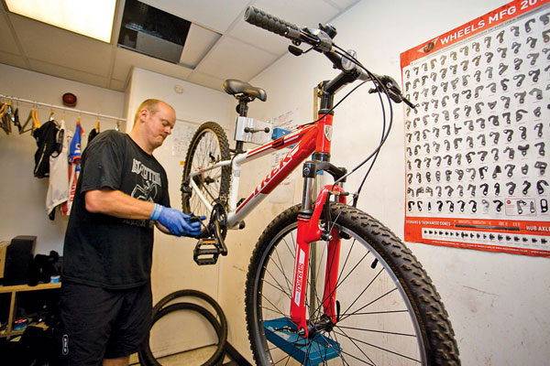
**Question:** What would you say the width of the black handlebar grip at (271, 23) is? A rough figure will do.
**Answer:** 3 cm.

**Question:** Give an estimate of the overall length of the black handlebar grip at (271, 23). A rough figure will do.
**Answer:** 13 cm.

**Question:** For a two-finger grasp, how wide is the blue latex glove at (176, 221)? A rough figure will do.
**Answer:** 9 cm.

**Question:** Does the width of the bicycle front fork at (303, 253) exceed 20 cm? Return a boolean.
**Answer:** False

